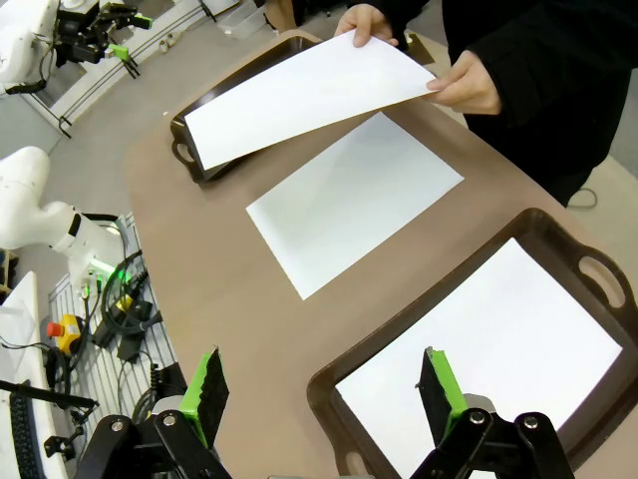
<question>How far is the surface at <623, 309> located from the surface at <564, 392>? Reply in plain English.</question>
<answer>Estimated: 13.2 centimetres.</answer>
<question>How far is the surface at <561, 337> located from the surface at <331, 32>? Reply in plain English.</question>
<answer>Estimated: 268.3 centimetres.</answer>
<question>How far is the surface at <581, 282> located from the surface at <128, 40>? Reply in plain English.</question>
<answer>Estimated: 454.2 centimetres.</answer>
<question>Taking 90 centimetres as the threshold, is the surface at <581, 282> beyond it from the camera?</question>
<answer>no</answer>
